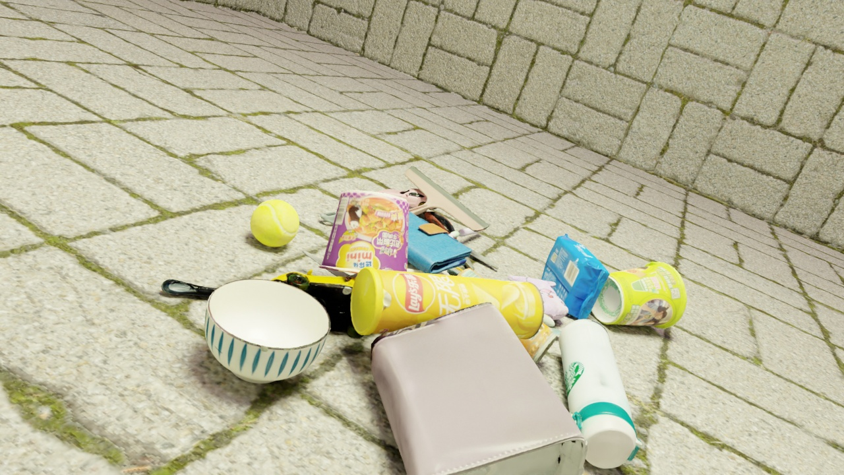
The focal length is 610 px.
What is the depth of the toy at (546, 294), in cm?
93.4
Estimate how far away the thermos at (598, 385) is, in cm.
70.7
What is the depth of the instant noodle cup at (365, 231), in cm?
73.6
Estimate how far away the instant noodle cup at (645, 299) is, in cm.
98.6
